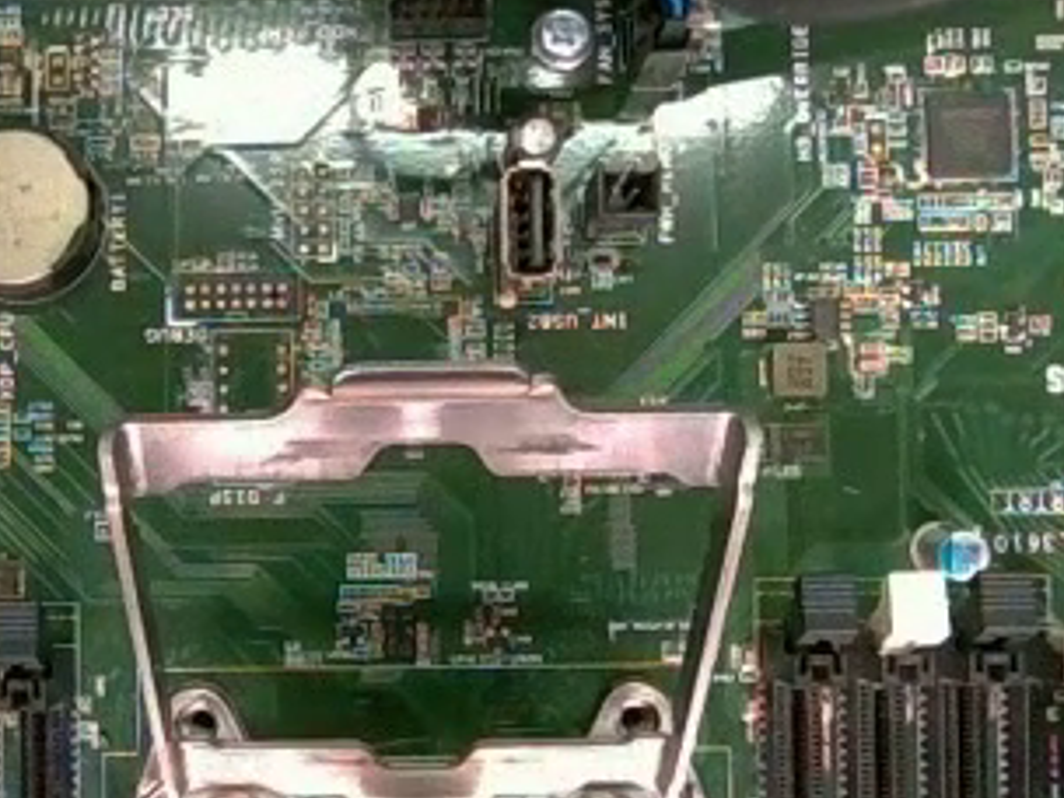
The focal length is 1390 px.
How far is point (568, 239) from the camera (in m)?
0.179
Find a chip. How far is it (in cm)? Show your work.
Pixel: (967, 120)
Opposite edges: (925, 136), (1016, 136)
Size in pixels = 1016 - 925 = 91 px
Physical size ≈ 1.2 cm
Distance from the camera = focal length · physical size / size in pixels = 1390 · 1.2 / 91 = 18.3 cm
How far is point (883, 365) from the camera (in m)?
0.176
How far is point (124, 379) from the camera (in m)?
0.180
